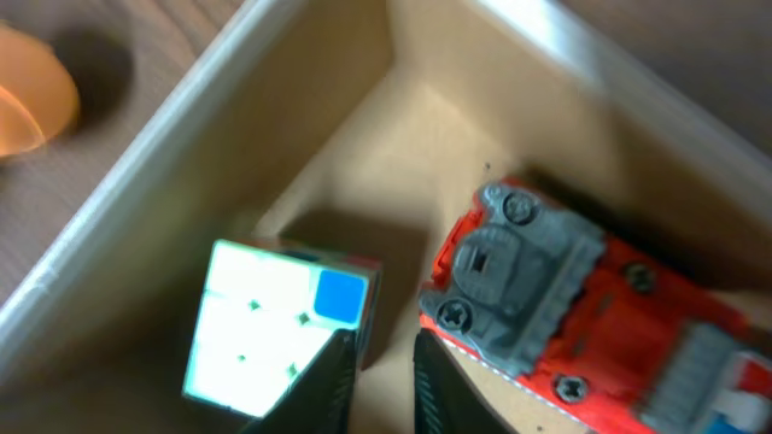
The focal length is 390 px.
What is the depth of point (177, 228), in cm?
12.9
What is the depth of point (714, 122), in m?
0.17
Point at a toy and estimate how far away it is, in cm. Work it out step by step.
Position in the image: (583, 320)
Opposite edges: (559, 408), (649, 258)
Apparent size = √((649 − 559)² + (408 − 258)²) = 175 px
True size ≈ 5.5 cm
Distance from the camera = focal length × true size / apparent size = 390 × 5.5 / 175 = 12.3 cm
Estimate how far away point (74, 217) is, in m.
0.21
